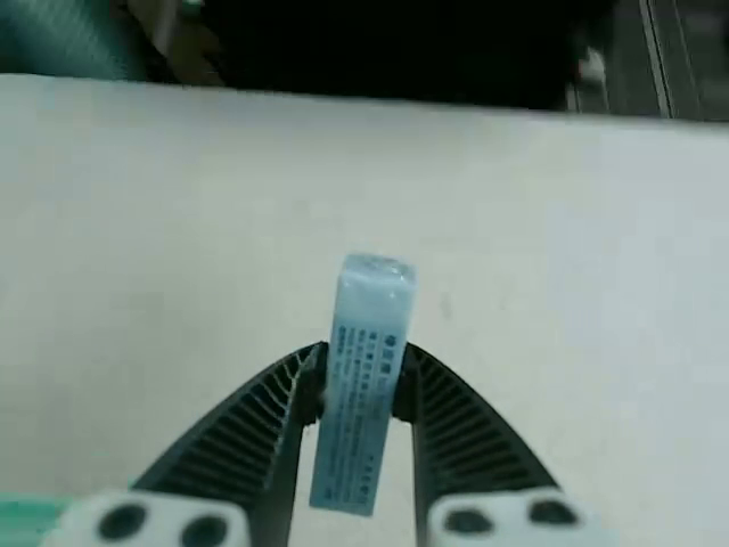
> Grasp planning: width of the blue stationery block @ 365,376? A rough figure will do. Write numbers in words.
seventeen millimetres
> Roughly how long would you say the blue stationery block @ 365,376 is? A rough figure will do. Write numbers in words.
seventy millimetres
